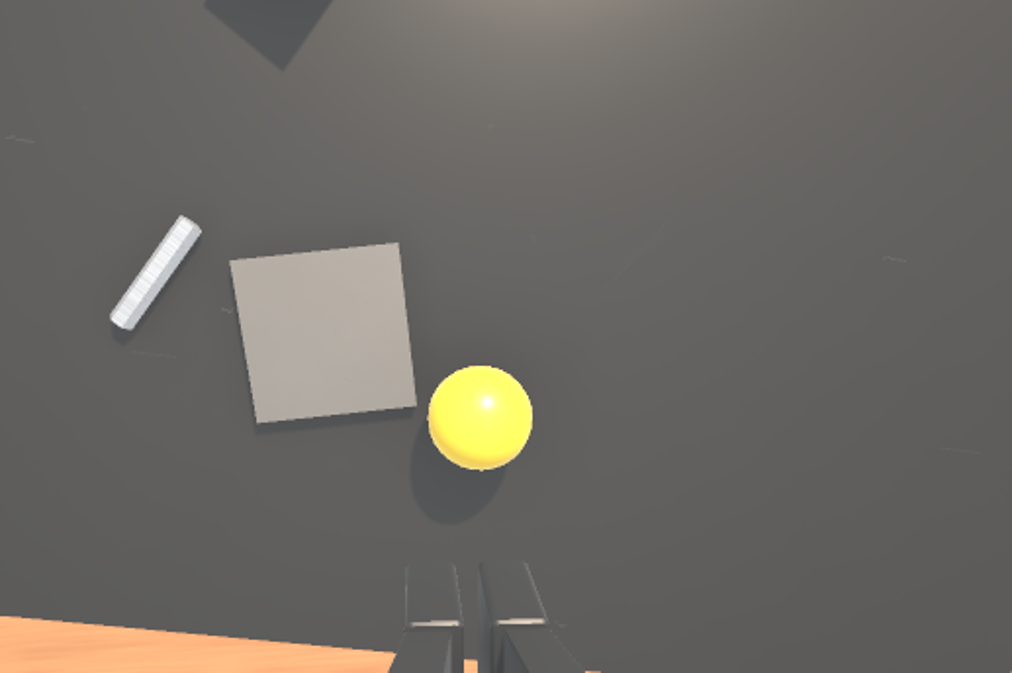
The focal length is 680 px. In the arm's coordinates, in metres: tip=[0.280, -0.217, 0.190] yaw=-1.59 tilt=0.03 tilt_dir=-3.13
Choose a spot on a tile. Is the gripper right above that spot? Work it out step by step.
Tile: pixel (325, 331)
Where the gripper would land: (441, 443)
Gap right in the image ≈ -0.044 m
Gap up in the image ≈ 0.039 m
Image right, in the arm's axes = (cos(yaw), sin(yaw)) = (cos(-1.59), sin(-1.59)) = (-0.019, -1.000)
Image up, in the arm's axes = (-sin(yaw), cos(yaw)) = (1.000, -0.019)
Move = gap right × image right + gap up × image up = -0.044 × (-0.019, -1.000) + 0.039 × (1.000, -0.019) = (0.040, 0.043) m
Goal = tip + move = (0.280, -0.217) + (0.040, 0.043) = (0.320, -0.174) m
Length of the move = √(0.040² + 0.043²) = 0.059 m
Lined up (within 0.02 m)? 0.059 ≥ 0.02, so no
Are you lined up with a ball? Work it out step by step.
Ball: pixel (480, 417)
Where the gripper would land: (441, 443)
Gap right in the image ≈ 0.014 m
Gap up in the image ≈ 0.012 m
Image right, in the arm's axes = (cos(yaw), sin(yaw)) = (cos(-1.59), sin(-1.59)) = (-0.019, -1.000)
Image up, in the arm's axes = (-sin(yaw), cos(yaw)) = (1.000, -0.019)
Move = gap right × image right + gap up × image up = 0.014 × (-0.019, -1.000) + 0.012 × (1.000, -0.019) = (0.012, -0.014) m
Goal = tip + move = (0.280, -0.217) + (0.012, -0.014) = (0.292, -0.231) m
Length of the move = √(0.012² + (-0.014)²) = 0.018 m
Lined up (within 0.02 m)? 0.018 < 0.02, so yes
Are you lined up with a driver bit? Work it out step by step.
Driver bit: pixel (155, 272)
Where the gripper would land: (441, 443)
Gap right in the image ≈ -0.107 m
Gap up in the image ≈ 0.062 m
Image right, in the arm's axes = (cos(yaw), sin(yaw)) = (cos(-1.59), sin(-1.59)) = (-0.019, -1.000)
Image up, in the arm's axes = (-sin(yaw), cos(yaw)) = (1.000, -0.019)
Move = gap right × image right + gap up × image up = -0.107 × (-0.019, -1.000) + 0.062 × (1.000, -0.019) = (0.064, 0.106) m
Goal = tip + move = (0.280, -0.217) + (0.064, 0.106) = (0.344, -0.111) m
Length of the move = √(0.064² + 0.106²) = 0.124 m
Lined up (within 0.02 m)? 0.124 ≥ 0.02, so no
